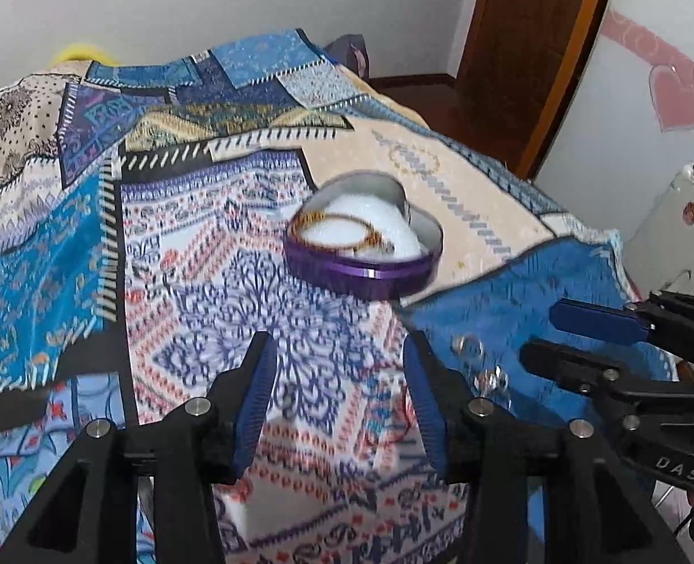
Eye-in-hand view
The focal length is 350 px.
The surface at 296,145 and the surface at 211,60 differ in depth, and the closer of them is the surface at 296,145.
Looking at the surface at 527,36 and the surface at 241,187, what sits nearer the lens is the surface at 241,187.
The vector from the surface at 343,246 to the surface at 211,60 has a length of 67 centimeters.
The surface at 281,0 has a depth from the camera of 108 centimeters.
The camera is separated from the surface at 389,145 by 34 centimeters.
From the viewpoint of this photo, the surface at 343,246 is 21 centimeters away.
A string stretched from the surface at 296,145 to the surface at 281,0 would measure 131 centimeters.
